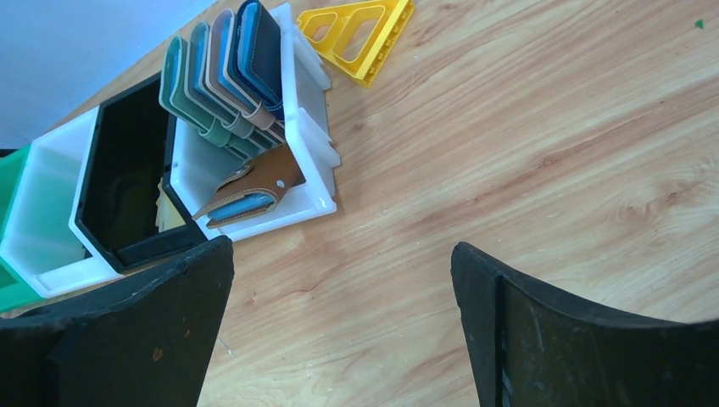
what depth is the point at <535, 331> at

Approximately 7.9 cm.

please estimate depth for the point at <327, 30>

39.1 cm.

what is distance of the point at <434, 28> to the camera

Estimated at 33.5 cm.

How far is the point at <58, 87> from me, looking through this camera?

57.5 cm, roughly.

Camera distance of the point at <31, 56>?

Looks like 52.3 cm.

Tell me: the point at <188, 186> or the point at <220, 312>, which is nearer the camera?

The point at <220, 312>, it seems.

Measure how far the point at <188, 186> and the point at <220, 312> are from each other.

Around 19.0 cm, point to point.

